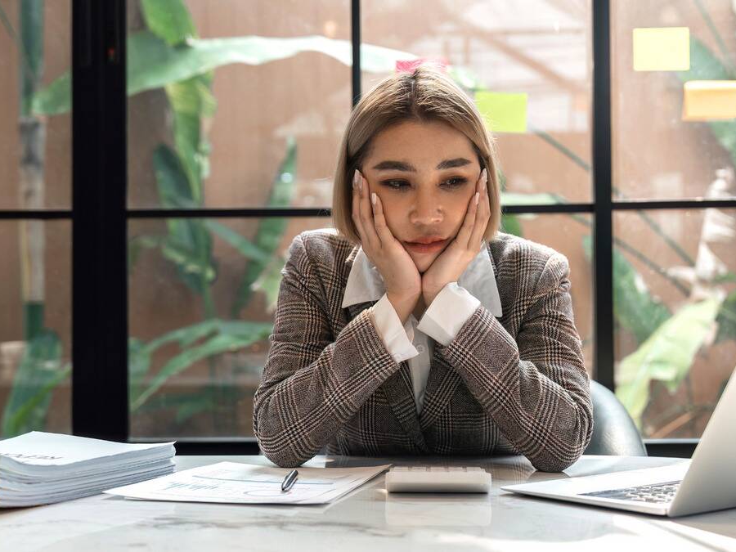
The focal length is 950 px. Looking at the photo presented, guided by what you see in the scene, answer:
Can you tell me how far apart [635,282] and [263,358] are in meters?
1.13

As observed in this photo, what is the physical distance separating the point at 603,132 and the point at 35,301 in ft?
5.79

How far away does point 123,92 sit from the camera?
2833mm

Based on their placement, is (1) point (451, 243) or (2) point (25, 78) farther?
(2) point (25, 78)

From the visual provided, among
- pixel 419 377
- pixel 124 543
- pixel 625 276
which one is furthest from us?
pixel 625 276

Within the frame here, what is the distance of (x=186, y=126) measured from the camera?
289 centimetres

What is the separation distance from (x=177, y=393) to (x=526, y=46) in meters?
1.48

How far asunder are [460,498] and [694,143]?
2.00m

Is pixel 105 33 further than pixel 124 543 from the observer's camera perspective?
Yes

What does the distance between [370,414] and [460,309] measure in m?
0.29

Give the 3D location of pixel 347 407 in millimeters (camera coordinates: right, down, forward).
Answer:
(-32, 209, 1515)

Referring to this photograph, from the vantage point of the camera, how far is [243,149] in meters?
2.89

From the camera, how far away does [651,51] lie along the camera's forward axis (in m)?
2.78

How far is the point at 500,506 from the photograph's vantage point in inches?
41.6

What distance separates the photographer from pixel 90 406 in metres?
2.82

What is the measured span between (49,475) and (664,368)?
2.11m

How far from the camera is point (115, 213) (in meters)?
2.83

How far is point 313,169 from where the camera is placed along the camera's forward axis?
287cm

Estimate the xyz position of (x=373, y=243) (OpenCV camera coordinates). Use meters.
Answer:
(0.01, -0.06, 1.70)

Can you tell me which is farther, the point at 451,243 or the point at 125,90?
the point at 125,90

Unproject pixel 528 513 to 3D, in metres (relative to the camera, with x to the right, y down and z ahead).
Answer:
(0.17, 0.25, 1.01)

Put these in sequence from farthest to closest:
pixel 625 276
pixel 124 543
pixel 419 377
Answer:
1. pixel 625 276
2. pixel 419 377
3. pixel 124 543

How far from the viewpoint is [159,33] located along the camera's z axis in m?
2.87
